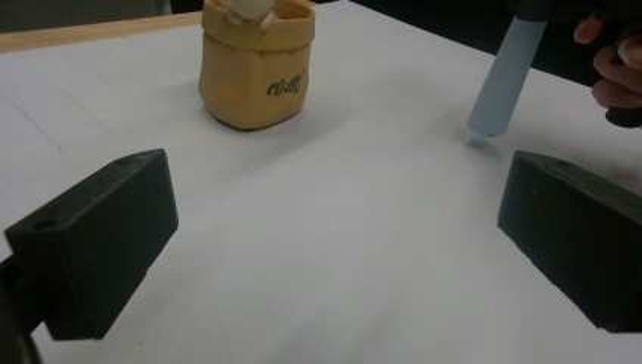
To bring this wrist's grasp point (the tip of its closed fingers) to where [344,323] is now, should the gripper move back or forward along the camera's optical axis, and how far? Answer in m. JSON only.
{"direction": "forward", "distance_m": 0.039}

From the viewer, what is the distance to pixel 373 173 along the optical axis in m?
0.232

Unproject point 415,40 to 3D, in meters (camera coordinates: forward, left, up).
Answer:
(0.493, -0.142, 0.214)

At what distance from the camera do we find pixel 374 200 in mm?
211

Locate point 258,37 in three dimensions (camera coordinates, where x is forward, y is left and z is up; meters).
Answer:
(0.203, 0.039, 0.090)

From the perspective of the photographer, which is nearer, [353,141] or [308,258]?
[308,258]

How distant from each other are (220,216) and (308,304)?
0.069 meters

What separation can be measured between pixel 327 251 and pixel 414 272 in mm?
47

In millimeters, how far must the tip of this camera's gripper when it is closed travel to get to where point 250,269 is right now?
80

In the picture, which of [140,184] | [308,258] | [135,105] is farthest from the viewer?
[135,105]

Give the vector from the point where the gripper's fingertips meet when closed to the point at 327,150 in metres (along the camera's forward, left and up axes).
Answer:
(0.136, 0.000, 0.019)

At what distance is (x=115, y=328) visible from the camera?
0.129m

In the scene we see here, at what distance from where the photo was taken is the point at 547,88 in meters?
0.434

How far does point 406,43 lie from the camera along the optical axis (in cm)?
47.7

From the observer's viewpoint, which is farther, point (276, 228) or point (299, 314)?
point (276, 228)

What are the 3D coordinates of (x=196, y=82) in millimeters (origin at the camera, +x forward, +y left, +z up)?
(288, 110, 88)

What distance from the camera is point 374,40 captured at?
1.515ft

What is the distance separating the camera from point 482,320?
158mm

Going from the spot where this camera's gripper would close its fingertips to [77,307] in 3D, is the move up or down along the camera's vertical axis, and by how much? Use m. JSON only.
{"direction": "down", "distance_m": 0.026}

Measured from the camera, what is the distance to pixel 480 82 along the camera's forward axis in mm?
407

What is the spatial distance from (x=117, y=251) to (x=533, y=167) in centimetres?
9.1

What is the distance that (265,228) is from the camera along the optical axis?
0.180m

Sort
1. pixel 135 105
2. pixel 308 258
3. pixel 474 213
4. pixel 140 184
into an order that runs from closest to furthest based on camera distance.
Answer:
1. pixel 140 184
2. pixel 308 258
3. pixel 474 213
4. pixel 135 105

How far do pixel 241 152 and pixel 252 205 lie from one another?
0.168 ft

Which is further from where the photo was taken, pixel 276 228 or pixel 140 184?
pixel 276 228

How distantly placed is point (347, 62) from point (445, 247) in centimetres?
26.3

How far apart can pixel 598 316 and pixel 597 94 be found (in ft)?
0.845
